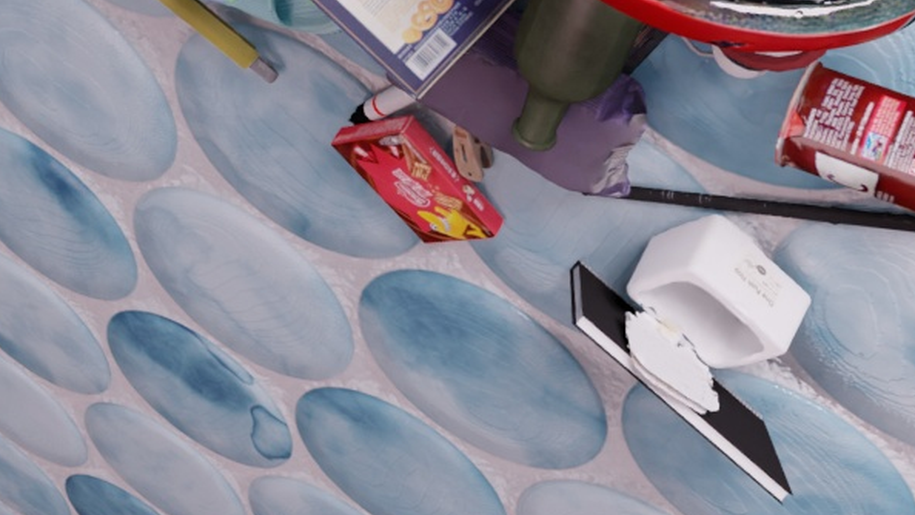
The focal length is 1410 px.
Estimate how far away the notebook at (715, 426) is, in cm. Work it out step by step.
Opposite edges: (569, 285), (786, 477)
True span ≈ 22.5 cm
Span in pixels = √((786 - 569)² + (477 - 285)²) = 290 px
Distance = focal length × true span / span in pixels = 1410 × 22.5 / 290 = 109.4 cm
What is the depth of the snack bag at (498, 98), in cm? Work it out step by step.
Opposite edges: (442, 75), (630, 188)
True span ≈ 15.5 cm
Span in pixels = √((630 - 442)² + (188 - 75)²) = 219 px
Distance = focal length × true span / span in pixels = 1410 × 15.5 / 219 = 99.8 cm
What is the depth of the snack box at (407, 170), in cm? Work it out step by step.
Opposite edges: (367, 121), (478, 240)
True span ≈ 13.4 cm
Span in pixels = √((478 - 367)² + (240 - 121)²) = 163 px
Distance = focal length × true span / span in pixels = 1410 × 13.4 / 163 = 115.9 cm
